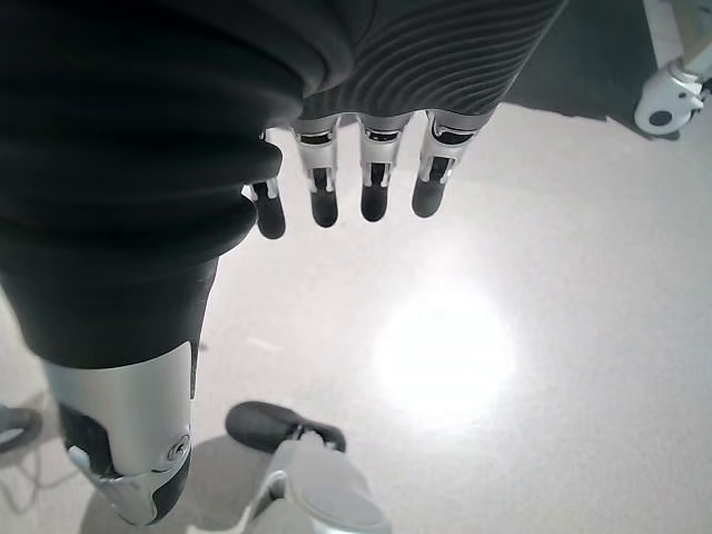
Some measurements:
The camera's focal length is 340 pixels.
depth of the spot at pixel column 347, row 196
Give it in cm. Number only.
62

How far into the scene is the spot at pixel column 561, row 107, counting from the camera, in cm? Number only.
65

If you measured from the camera, would the spot at pixel column 407, row 229 or the spot at pixel column 170, row 259 be closer?
spot at pixel column 170, row 259

Distance of the spot at pixel column 170, row 259 relative to the spot at pixel column 561, row 107, in cm? Number only.
80

What is the depth value of the spot at pixel column 461, row 199, in cm? Number only.
61

Quick one: depth of the spot at pixel column 443, row 228, in cm? Number only.
60

The spot at pixel column 606, row 181 is how far from the camera, in cm? Number only.
62

